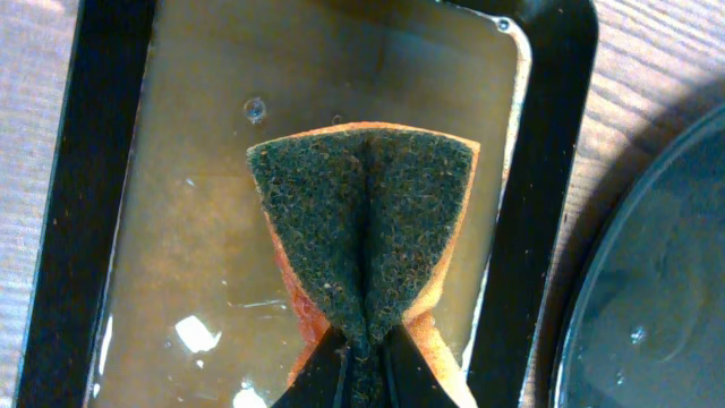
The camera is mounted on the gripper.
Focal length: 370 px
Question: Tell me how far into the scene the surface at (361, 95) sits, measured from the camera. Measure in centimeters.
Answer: 17

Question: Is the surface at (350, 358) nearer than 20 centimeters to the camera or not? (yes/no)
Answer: yes

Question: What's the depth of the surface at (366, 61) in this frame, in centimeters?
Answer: 17

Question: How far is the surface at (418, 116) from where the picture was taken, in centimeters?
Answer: 18

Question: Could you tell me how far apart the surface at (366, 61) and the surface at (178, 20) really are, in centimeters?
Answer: 8

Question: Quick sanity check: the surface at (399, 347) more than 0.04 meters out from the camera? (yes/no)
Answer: yes

